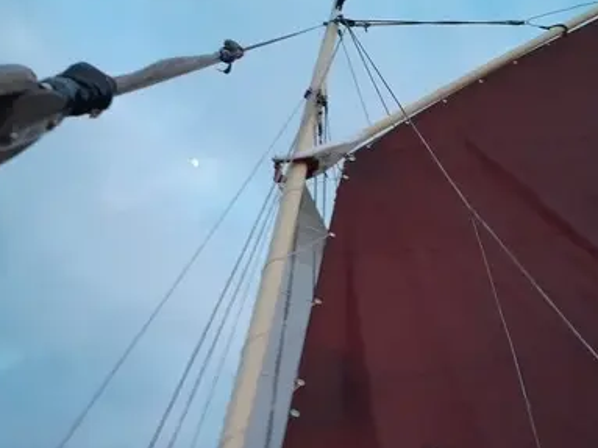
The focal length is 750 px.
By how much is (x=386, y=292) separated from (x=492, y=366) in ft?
2.85

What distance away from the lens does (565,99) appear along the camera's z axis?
660 centimetres

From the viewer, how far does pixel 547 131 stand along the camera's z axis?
6.21 meters

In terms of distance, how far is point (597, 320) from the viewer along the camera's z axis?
14.4 ft

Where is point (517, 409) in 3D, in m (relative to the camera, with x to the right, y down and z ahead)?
(1.16, 0.99, 3.96)

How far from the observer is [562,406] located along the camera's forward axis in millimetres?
3943

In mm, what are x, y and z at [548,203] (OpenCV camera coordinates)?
(1775, -141, 5387)

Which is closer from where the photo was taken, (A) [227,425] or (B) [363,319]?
(A) [227,425]

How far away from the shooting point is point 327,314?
4.53 meters

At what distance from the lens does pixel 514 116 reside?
21.1 ft

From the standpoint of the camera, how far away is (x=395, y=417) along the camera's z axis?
396 cm

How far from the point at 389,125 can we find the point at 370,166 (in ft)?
1.47

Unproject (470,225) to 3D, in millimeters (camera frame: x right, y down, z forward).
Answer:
(1188, 14, 5225)

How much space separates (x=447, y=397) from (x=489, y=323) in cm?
62

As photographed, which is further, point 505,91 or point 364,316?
point 505,91

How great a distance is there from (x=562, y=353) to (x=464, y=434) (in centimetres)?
80

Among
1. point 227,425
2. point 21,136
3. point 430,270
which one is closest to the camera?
point 21,136

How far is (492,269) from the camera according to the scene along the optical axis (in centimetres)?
481

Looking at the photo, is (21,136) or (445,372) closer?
(21,136)

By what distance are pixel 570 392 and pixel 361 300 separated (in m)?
1.33

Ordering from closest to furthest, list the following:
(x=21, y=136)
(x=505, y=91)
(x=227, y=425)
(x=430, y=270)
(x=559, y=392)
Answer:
(x=21, y=136) → (x=227, y=425) → (x=559, y=392) → (x=430, y=270) → (x=505, y=91)

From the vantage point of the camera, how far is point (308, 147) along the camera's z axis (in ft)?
17.0

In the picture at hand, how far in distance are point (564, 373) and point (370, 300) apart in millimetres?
1217
